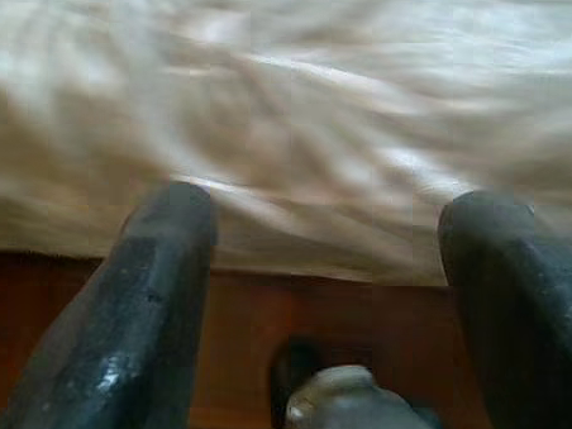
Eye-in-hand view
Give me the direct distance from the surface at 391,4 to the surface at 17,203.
Roughly 22.8 centimeters in a straight line.
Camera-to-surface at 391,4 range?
Looks like 26.1 centimeters.
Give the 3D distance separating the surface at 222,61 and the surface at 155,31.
Close to 3.8 centimeters.
